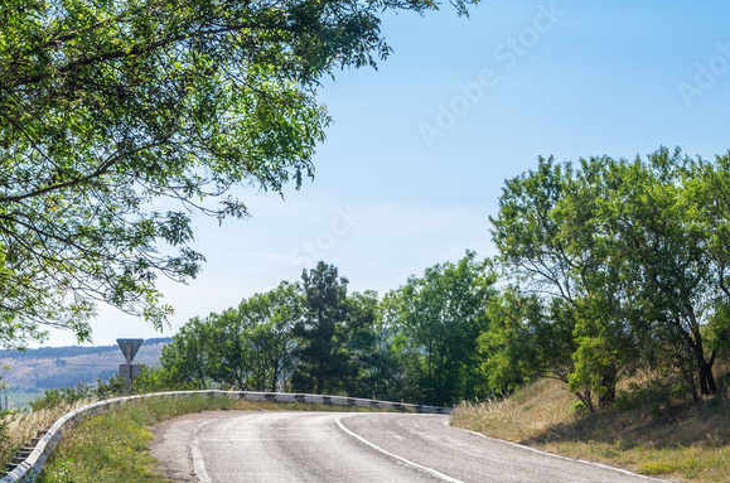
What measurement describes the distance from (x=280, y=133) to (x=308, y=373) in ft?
222

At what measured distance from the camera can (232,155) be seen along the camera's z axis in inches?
298

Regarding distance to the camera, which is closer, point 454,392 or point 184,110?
point 184,110

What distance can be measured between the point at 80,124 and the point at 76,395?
1850 centimetres

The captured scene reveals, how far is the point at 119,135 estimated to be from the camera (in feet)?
23.3

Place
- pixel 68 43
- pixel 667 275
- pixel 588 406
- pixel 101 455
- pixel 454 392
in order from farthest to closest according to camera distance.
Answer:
pixel 454 392 → pixel 588 406 → pixel 667 275 → pixel 101 455 → pixel 68 43

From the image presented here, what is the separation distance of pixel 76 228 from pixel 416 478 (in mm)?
8453

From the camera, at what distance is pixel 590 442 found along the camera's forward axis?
2119 cm

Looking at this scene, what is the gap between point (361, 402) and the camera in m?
49.6

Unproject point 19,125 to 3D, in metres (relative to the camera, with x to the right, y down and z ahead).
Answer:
(-2.77, -0.93, 6.53)

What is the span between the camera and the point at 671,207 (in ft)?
71.4

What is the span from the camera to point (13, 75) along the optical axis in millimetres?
6213

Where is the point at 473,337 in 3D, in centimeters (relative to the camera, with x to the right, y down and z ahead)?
(1024, 902, 7341)

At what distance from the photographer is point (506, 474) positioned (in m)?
14.3

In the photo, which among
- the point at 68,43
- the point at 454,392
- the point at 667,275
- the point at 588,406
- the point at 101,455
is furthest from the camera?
the point at 454,392

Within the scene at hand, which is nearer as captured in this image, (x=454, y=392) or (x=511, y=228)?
(x=511, y=228)

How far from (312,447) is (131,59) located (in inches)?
552

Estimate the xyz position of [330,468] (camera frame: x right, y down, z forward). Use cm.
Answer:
(-66, 443, 1528)

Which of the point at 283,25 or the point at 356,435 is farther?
the point at 356,435

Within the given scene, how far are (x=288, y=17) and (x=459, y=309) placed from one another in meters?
69.3

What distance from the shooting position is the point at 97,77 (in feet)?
22.0

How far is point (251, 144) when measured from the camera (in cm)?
779

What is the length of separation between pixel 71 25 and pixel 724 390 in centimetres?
2030
